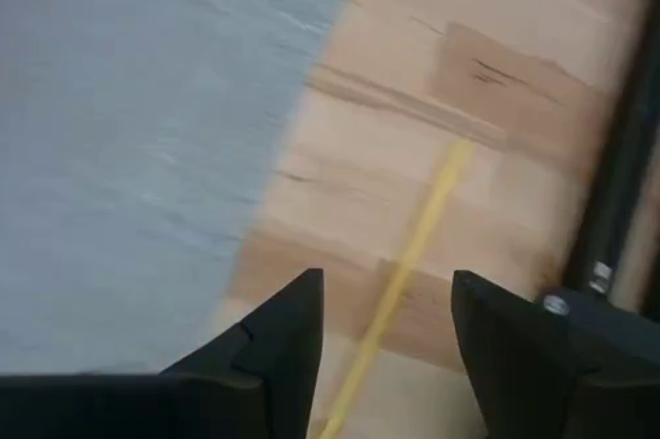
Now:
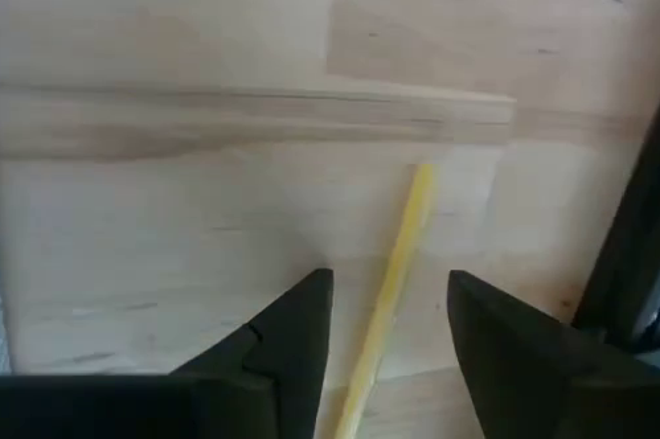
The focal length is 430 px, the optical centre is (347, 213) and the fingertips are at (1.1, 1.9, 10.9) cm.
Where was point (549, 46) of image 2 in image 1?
[528, 115]
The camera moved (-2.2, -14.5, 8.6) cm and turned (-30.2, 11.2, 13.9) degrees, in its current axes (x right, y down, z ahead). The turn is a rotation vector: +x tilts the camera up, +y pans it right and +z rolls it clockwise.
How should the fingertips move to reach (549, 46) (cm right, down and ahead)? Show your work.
Match in image 1: (528, 115)
Lens distortion: small
With the camera's turn undone = (528, 115) rotated by (30.2, -11.2, -13.9) degrees = (410, -217)
Shift in y = -217 - 46 = -263 px
Pixels from centre = -217 - 213 = -430 px
Depth = (focal length * move down - pixels from centre * move ahead) / shift = (430 * (-14.5) - (-430) * 8.6) / (-263) = (-6235 - (-3698)) / (-263) = -2537 / (-263) = 9.6 cm
Right of the camera = (x - centre x) * depth / focal length = (549 - 347) * 9.6 / 430 = 4.5 cm
Down from the camera = (y - centre y) * depth / focal length = (46 - 213) * 9.6 / 430 = -3.7 cm
Offset = (right, down, depth) - fingertips = (4.5, -3.7, 9.6) - (1.1, 1.9, 10.9) = (3.4, -5.6, -1.3) cm
Between the fingers? no
